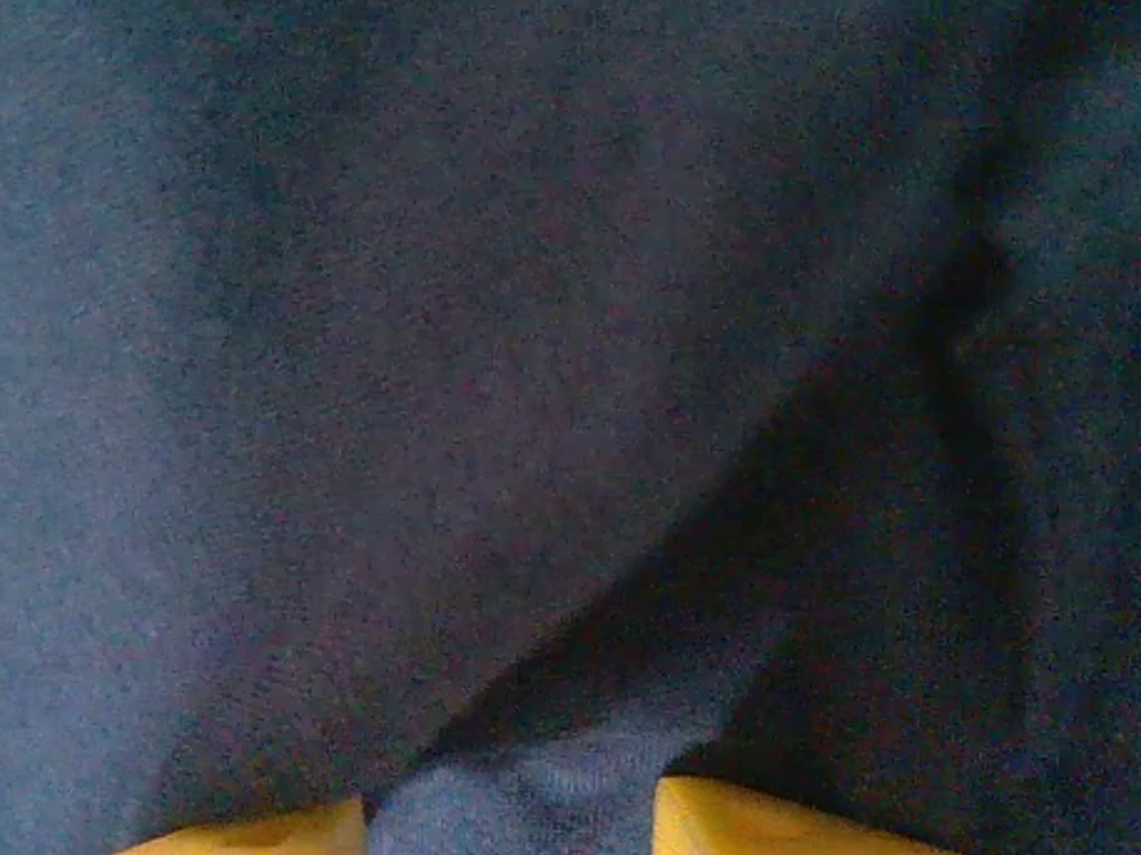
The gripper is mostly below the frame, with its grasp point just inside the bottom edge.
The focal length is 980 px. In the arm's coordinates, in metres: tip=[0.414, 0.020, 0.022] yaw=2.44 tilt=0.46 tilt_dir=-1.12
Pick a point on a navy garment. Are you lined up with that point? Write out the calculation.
Navy garment: at (454, 340)
Going straight down, the gripper lands at: (510, 823)
Offset right in the image ≈ -0.002 m
Offset up in the image ≈ 0.046 m
Image right, in the arm's axes = (cos(yaw), sin(yaw)) = (cos(2.44), sin(2.44)) = (-0.764, 0.645)
Image up, in the arm's axes = (-sin(yaw), cos(yaw)) = (-0.645, -0.764)
Move = offset right · image right + offset up · image up = -0.002 · (-0.764, 0.645) + 0.046 · (-0.645, -0.764) = (-0.028, -0.036) m
Target = tip + move = (0.414, 0.020) + (-0.028, -0.036) = (0.386, -0.016) m
Distance to move = √((-0.028)² + (-0.036)²) = 0.046 m
Lined up (within 0.02 m)? 0.046 ≥ 0.02, so no
